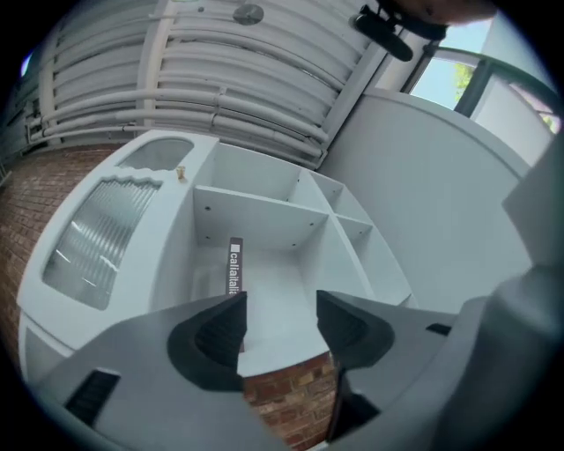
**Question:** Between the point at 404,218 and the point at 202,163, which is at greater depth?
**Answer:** The point at 404,218

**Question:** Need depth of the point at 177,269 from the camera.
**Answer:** 19.9 centimeters

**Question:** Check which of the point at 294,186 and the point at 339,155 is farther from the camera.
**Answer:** The point at 339,155

